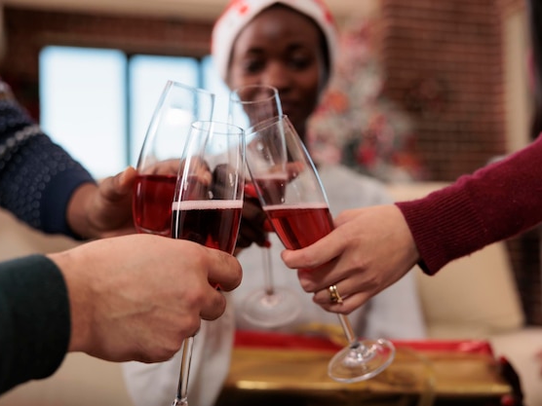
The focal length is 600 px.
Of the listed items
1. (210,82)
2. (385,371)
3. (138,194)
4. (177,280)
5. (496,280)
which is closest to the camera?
(177,280)

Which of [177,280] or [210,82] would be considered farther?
[210,82]

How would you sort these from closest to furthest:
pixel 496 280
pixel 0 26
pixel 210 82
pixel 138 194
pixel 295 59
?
pixel 138 194
pixel 295 59
pixel 496 280
pixel 0 26
pixel 210 82

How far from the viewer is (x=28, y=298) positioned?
0.46m

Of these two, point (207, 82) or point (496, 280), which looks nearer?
point (496, 280)

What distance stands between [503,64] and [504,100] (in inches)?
11.4

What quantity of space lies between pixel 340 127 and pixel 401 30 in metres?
1.42

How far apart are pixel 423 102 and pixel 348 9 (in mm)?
1039

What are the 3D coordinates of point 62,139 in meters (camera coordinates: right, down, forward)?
(-1.76, -0.54, 5.04)

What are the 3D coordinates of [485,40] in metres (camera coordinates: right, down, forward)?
(1.69, -1.28, 4.75)

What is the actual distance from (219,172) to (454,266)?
57.5 inches

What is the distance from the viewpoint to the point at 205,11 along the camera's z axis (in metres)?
5.07

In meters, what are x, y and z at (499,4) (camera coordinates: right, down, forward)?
(1.80, -1.57, 4.75)

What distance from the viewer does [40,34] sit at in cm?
514

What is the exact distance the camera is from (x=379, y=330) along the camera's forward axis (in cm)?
143

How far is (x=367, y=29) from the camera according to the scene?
3.97 m

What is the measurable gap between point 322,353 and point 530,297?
3.65 metres

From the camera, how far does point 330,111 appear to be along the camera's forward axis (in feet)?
11.8

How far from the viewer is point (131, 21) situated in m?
5.40

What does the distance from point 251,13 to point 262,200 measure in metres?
0.82

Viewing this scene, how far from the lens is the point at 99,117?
5352mm

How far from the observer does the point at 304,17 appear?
4.87 feet
